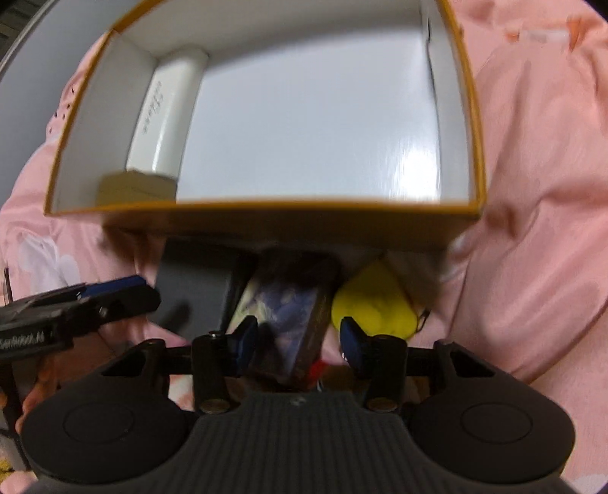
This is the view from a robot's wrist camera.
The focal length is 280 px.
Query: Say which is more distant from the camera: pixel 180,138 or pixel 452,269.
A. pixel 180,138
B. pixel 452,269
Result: A. pixel 180,138
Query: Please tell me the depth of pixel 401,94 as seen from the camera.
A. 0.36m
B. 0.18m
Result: B. 0.18m
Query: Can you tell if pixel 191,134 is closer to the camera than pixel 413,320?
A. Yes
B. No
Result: B. No
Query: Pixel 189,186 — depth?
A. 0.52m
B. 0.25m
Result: B. 0.25m
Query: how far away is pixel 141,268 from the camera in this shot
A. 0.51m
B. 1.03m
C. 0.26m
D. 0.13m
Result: C. 0.26m
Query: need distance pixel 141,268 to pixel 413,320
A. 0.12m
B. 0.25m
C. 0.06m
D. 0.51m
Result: B. 0.25m
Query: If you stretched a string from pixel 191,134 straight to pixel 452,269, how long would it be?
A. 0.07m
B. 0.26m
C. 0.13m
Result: B. 0.26m
